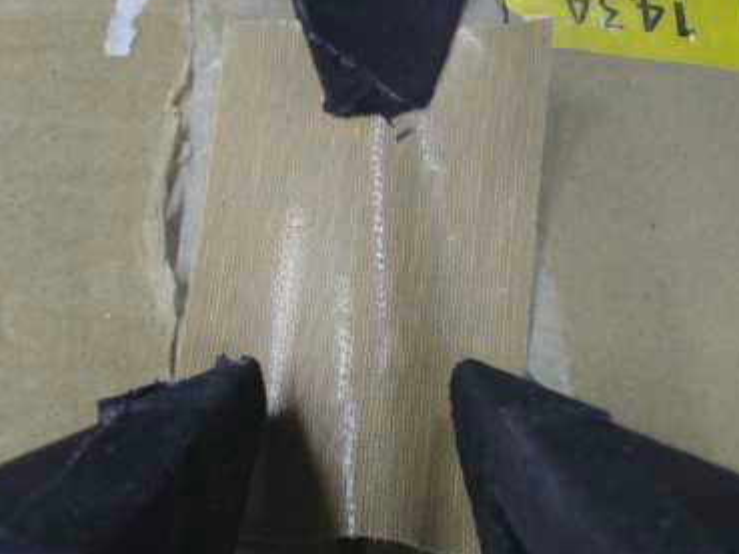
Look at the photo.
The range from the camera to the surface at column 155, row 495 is 10.7 centimetres.
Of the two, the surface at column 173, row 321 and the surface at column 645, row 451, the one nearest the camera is the surface at column 645, row 451.
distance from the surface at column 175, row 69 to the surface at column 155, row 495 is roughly 10.7 centimetres
